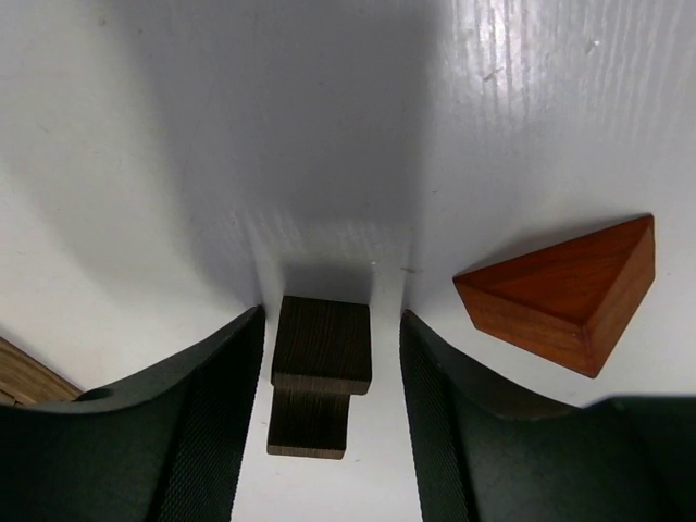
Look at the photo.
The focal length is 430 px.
Q: how wide the dark brown block near (322, 356) is, in centimeters? Roughly is fine.
A: 3cm
Q: Measure the dark brown block near (322, 356) to the reddish-brown wooden block near (561, 301), straight line.
A: 12cm
B: 7cm
A: B
